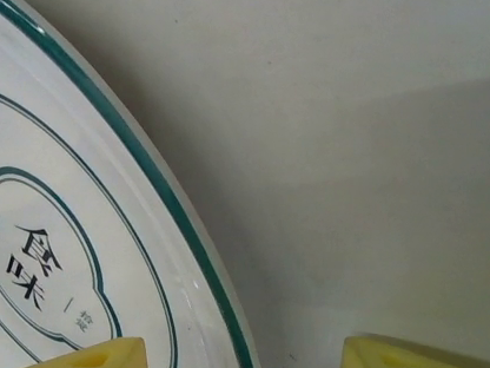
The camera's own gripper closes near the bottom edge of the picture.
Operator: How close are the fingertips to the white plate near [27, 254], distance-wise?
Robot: The fingertips are 8.5 cm from the white plate near [27, 254].
